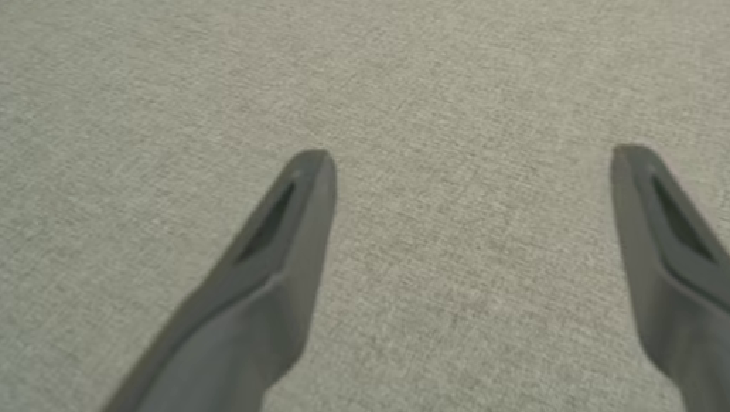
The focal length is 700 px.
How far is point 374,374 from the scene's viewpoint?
0.193 metres

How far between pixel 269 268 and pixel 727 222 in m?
0.176

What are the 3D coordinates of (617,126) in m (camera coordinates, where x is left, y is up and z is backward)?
(-0.092, 0.028, -0.245)

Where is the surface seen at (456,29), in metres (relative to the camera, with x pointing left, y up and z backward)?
(-0.041, 0.078, -0.302)

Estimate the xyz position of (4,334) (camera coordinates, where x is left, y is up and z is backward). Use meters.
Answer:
(0.104, -0.037, -0.221)

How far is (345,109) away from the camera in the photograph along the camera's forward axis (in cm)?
26.8

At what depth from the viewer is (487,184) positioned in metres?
0.233

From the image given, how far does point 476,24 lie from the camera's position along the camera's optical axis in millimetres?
302

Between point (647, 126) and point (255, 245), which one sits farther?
point (647, 126)

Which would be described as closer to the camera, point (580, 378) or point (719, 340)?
point (719, 340)

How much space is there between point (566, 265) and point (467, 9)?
152 mm

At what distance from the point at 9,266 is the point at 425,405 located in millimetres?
141

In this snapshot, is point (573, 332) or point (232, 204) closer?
point (573, 332)

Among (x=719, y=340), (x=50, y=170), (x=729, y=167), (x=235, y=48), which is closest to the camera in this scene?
(x=719, y=340)

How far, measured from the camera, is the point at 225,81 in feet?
0.945

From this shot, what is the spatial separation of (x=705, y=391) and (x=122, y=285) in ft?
0.609

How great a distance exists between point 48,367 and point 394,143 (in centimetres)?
12.4

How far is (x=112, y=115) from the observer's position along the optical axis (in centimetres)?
28.2

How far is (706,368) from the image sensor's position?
0.075 metres

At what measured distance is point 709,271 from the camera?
0.261 feet

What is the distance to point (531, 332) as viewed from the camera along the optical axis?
0.637 ft

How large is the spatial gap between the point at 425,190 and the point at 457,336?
5.5 cm

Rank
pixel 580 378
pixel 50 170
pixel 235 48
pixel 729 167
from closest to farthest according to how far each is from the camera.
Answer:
pixel 580 378, pixel 729 167, pixel 50 170, pixel 235 48
